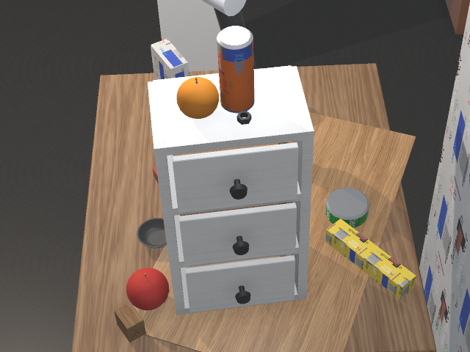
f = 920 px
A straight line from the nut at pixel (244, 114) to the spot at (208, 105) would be six centimetres long.
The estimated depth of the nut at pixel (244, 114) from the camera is one hundred forty-one centimetres.
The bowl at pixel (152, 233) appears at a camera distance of one hundred eighty-two centimetres.
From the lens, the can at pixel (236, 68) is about one hundred thirty-five centimetres away.
